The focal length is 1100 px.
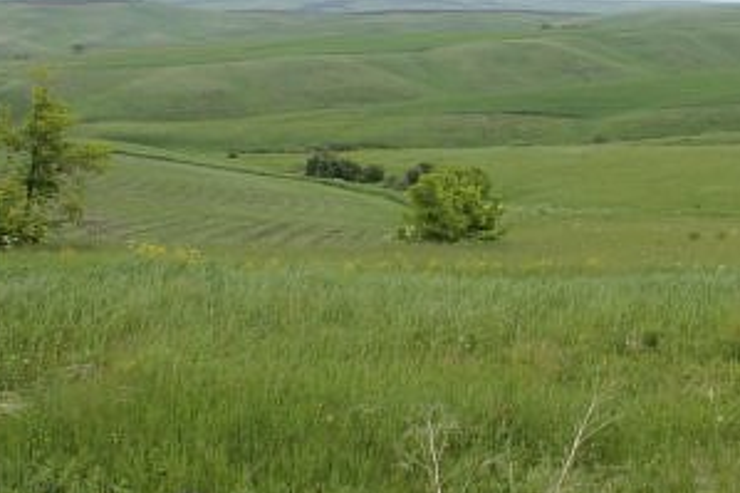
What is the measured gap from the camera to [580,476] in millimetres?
7652

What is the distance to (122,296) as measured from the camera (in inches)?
487

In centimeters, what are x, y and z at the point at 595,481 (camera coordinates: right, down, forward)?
(156, 162, 759)

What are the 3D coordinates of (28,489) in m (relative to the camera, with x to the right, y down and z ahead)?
(-2.14, 1.53, 7.40)

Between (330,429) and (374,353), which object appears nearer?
(330,429)

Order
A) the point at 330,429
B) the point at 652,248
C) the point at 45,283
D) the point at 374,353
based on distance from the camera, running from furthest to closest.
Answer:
the point at 652,248
the point at 45,283
the point at 374,353
the point at 330,429

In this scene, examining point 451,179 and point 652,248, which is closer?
point 652,248

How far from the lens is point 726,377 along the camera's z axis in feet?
32.6

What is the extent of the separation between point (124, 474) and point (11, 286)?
543cm

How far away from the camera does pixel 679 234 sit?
1560 inches

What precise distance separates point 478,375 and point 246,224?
51978mm

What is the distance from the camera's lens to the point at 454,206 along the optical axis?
152ft

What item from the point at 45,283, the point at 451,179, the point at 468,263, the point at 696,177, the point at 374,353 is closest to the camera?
the point at 374,353

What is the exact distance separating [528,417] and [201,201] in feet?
200

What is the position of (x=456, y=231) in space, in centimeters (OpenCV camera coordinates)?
(362, -62, 4573)

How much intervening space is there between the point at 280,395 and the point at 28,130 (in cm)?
3588

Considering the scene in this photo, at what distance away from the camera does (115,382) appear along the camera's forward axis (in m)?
9.09

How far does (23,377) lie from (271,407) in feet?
8.11

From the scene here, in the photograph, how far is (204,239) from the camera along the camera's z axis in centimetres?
5657

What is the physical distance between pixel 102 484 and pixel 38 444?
2.46ft

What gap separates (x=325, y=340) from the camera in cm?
1084

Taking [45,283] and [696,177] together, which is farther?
[696,177]

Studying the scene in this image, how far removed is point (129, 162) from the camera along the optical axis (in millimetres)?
81630
